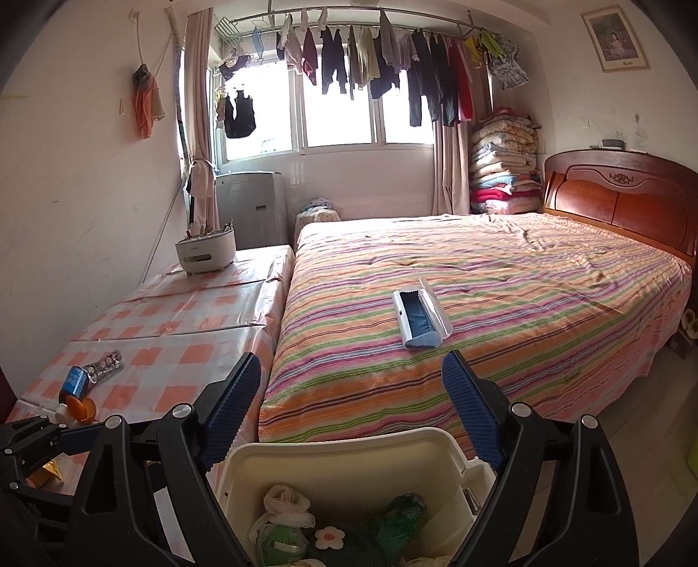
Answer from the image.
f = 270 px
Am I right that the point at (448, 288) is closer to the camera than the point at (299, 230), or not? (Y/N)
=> Y
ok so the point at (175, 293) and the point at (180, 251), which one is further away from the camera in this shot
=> The point at (180, 251) is the more distant one.
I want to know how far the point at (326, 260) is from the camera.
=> The point at (326, 260) sits about 79.4 centimetres away.
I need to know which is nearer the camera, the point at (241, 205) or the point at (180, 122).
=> The point at (180, 122).
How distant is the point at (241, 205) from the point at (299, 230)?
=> I'd say 58.7 centimetres.
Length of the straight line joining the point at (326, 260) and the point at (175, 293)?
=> My estimate is 46.4 centimetres.
